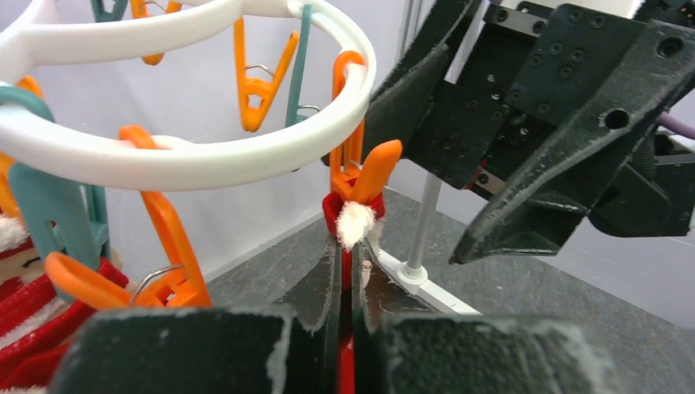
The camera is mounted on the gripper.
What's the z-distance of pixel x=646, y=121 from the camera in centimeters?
13.7 centimetres
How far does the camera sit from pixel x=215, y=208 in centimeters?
57.8 centimetres
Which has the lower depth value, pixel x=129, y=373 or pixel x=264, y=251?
pixel x=129, y=373
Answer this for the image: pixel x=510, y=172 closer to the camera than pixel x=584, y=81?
no
